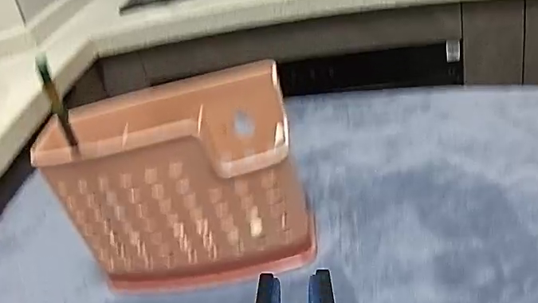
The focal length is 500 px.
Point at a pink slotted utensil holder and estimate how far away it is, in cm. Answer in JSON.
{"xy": [174, 190], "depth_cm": 33.6}
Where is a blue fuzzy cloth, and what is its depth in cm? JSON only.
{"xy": [493, 237], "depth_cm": 35.5}
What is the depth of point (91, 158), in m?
0.314
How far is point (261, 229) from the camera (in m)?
0.365
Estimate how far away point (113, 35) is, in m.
0.849
